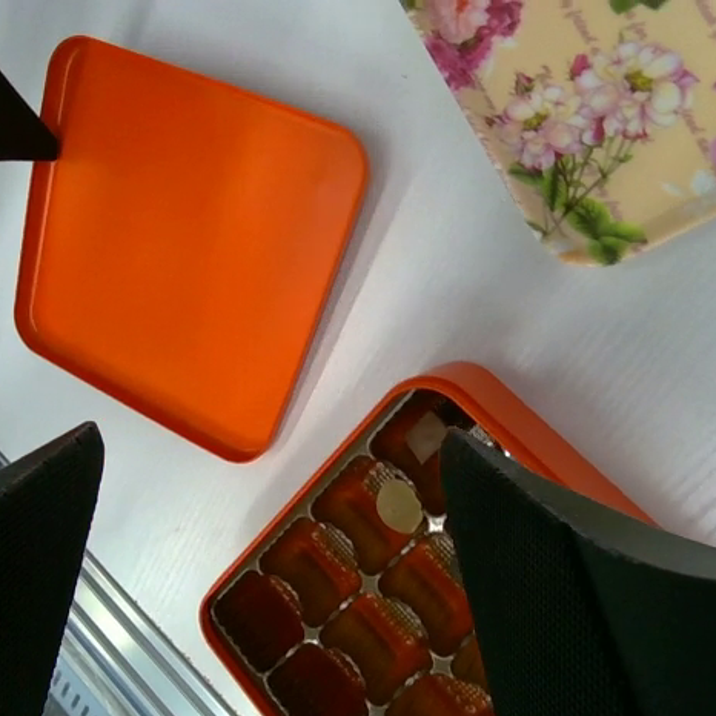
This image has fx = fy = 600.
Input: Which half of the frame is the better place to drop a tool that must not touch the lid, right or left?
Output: right
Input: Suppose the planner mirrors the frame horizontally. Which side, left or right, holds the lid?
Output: right
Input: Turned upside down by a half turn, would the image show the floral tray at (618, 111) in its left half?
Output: yes
